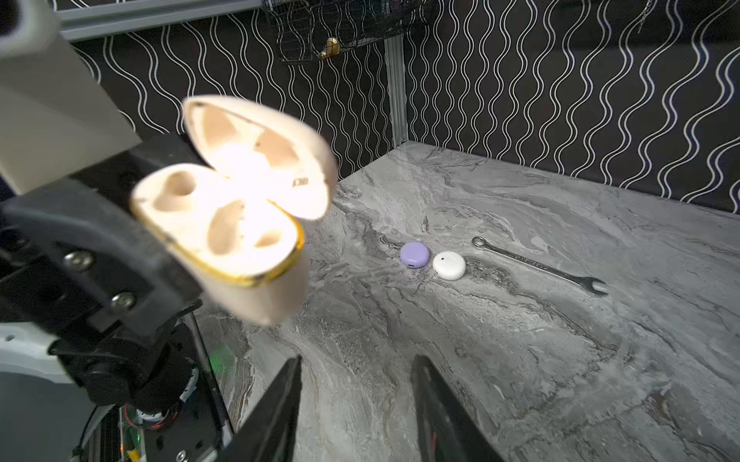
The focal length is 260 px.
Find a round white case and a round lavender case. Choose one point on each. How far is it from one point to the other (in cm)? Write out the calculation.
Round white case: pixel (449, 264), depth ≈ 39.5 cm
Round lavender case: pixel (415, 255), depth ≈ 42.9 cm
Difference in the image plane ≈ 4.7 cm
Depth difference = 42.9 − 39.5 = 3.4 cm
Total distance = √(difference in the image plane² + depth difference²) = √(4.7² + 3.4²) = 5.8 cm
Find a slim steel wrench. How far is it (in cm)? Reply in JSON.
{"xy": [536, 266], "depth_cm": 39.0}
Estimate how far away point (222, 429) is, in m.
0.298
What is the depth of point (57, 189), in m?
0.092
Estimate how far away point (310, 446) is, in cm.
27.3
